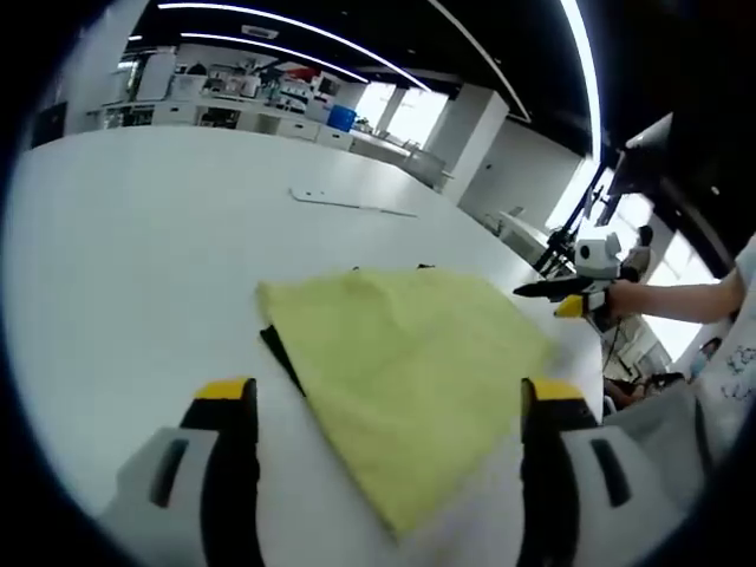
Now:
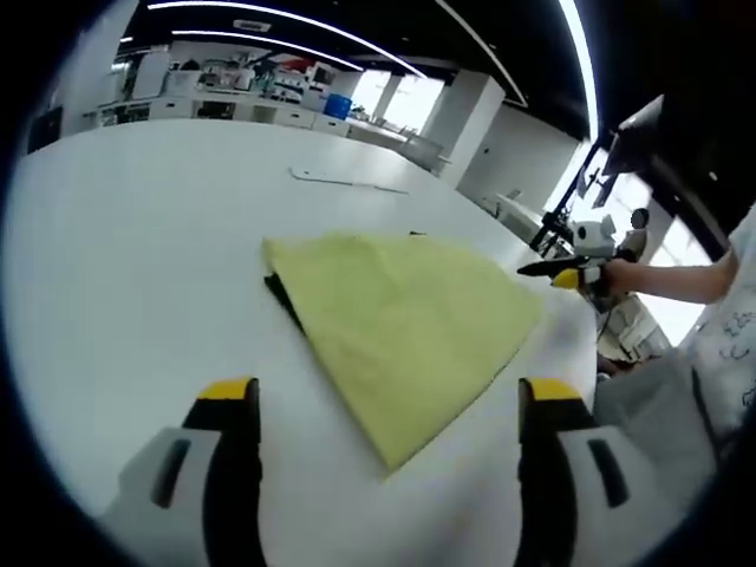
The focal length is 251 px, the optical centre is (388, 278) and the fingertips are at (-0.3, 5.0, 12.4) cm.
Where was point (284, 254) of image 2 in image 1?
[281, 301]
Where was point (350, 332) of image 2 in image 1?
[355, 393]
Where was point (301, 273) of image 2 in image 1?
[301, 322]
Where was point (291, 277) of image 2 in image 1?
[289, 328]
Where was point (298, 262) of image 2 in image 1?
[297, 309]
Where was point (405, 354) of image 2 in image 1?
[413, 415]
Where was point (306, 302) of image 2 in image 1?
[306, 359]
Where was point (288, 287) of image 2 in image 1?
[286, 342]
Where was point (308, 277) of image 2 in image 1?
[309, 327]
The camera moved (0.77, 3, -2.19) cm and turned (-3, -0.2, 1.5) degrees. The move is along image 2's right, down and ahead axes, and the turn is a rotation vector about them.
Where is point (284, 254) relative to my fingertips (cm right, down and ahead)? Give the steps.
Same point in image 1: (281, 301)
Lens distortion: too large to triangulate
Depth ≈ 21.5 cm
Right of the camera ≈ -9.5 cm
Down from the camera ≈ -2.2 cm
Offset = (right, down, depth) − fingertips = (-9.5, -2.2, 21.5) − (-0.3, 5.0, 12.4) = (-9.2, -7.2, 9.1) cm
Between the fingers? no
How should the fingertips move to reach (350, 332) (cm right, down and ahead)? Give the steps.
Same point in image 1: (355, 393)
Lens distortion: too large to triangulate
Depth ≈ 18.2 cm
Right of the camera = (x − centre x) × depth / focal length = (350 − 388) × 18.2 / 251 = -2.8 cm
Down from the camera = (y − centre y) × depth / focal length = (332 − 278) × 18.2 / 251 = 3.9 cm
Offset = (right, down, depth) − fingertips = (-2.8, 3.9, 18.2) − (-0.3, 5.0, 12.4) = (-2.5, -1.1, 5.8) cm
Between the fingers? no
